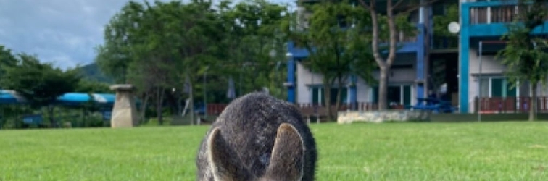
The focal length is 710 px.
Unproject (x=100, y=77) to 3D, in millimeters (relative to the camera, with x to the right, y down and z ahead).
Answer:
(-18456, -1426, 75062)

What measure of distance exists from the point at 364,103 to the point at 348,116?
34.7 feet

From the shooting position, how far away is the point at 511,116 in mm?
28641

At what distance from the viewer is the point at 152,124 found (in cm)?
3875

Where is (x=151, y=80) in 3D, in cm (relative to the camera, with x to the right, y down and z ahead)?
(-767, -66, 4431)

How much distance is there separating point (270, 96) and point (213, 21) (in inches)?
1305

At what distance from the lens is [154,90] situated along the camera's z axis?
1836 inches

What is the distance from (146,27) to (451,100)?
1718 cm

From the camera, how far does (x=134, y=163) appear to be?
847 cm

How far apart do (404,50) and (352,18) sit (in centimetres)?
440

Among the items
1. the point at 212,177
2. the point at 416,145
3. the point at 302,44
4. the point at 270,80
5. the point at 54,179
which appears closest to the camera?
the point at 212,177

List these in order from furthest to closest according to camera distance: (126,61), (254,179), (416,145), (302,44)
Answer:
(126,61) > (302,44) > (416,145) > (254,179)

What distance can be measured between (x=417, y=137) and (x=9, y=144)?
25.8 feet

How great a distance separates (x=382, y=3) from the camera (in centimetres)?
3775

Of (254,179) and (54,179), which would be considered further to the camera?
(54,179)

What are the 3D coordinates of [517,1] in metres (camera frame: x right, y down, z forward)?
(9.95, -3.63, 28.89)

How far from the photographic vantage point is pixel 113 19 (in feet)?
212

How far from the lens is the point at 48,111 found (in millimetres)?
41188

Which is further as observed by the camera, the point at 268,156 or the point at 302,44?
the point at 302,44

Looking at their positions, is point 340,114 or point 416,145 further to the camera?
point 340,114

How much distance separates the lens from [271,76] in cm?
4216

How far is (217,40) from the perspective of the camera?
38469 millimetres

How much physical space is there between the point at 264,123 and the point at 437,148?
21.7 ft
